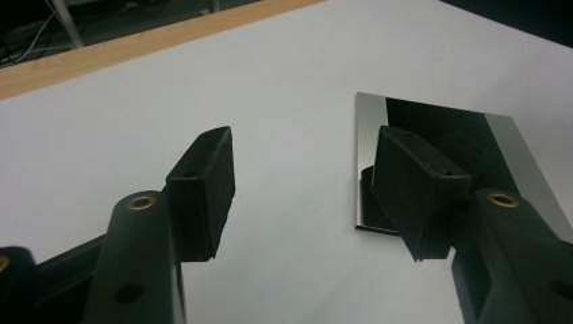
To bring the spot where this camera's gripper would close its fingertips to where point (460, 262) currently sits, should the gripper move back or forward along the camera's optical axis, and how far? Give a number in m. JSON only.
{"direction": "back", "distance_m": 0.034}

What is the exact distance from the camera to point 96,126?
253 millimetres

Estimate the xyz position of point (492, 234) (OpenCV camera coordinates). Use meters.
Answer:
(0.044, 0.015, 0.062)

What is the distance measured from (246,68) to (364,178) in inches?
7.52

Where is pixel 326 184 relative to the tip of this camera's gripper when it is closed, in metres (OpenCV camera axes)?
(0.026, 0.022, 0.124)

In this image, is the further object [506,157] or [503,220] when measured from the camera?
[506,157]

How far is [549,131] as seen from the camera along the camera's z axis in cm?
30.4

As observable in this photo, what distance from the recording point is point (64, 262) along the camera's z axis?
0.210ft

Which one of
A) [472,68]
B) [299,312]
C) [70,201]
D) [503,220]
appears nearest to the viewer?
[503,220]

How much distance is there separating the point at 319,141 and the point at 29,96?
0.895ft

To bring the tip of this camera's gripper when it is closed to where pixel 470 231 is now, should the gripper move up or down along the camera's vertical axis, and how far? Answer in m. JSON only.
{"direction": "down", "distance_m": 0.021}

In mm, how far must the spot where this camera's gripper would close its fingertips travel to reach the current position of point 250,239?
107

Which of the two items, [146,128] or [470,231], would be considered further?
[146,128]

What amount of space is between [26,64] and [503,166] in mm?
480

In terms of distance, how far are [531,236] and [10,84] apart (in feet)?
1.301

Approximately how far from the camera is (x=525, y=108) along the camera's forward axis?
1.073 ft

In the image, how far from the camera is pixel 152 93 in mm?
288

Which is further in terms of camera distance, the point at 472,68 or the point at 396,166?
the point at 472,68

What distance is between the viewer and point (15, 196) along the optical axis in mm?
200

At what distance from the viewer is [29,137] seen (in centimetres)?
23.7

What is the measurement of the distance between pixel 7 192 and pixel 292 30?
1.168 feet

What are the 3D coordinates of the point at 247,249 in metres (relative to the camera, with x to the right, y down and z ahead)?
(-0.025, 0.056, 0.190)

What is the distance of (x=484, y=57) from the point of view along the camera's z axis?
1.331 feet

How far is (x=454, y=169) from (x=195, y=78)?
28.8 cm

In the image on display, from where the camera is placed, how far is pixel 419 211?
8.2cm

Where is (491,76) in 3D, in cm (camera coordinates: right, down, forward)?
(26.0, -10.9, 37.0)

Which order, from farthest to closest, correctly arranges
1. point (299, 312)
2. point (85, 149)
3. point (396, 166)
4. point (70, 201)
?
point (85, 149) > point (70, 201) > point (299, 312) > point (396, 166)
